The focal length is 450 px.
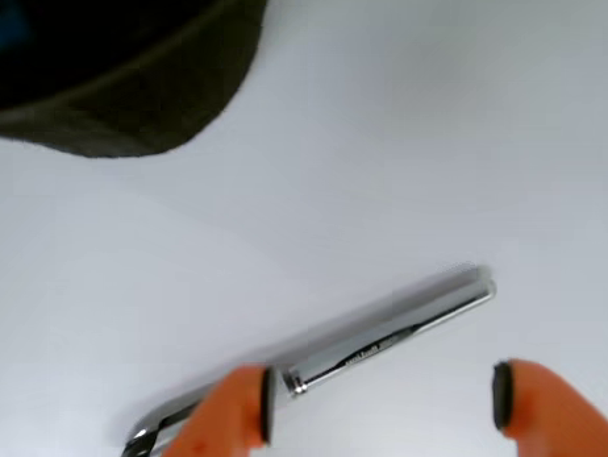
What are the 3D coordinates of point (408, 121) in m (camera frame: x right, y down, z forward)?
(0.034, -0.035, 0.148)

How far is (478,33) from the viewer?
0.488 ft

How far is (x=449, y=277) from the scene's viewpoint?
0.513 ft

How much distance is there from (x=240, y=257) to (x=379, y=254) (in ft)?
0.154

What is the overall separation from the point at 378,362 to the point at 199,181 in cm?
8.7

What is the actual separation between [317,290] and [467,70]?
0.087m

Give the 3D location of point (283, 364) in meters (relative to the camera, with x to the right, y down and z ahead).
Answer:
(-0.007, 0.047, 0.151)

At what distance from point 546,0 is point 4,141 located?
173 mm

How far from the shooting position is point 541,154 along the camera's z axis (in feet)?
0.515

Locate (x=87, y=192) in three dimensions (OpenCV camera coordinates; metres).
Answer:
(-0.063, -0.010, 0.136)

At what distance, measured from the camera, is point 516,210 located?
15.8 centimetres

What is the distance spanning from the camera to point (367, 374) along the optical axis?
6.10 inches

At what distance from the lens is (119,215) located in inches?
5.44

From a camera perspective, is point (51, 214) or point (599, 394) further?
point (599, 394)

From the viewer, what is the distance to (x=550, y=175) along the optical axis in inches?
6.24

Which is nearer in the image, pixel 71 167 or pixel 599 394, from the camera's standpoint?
pixel 71 167

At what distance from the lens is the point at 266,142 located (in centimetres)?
14.2

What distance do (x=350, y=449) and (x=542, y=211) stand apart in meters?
0.111

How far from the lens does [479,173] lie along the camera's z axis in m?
0.154
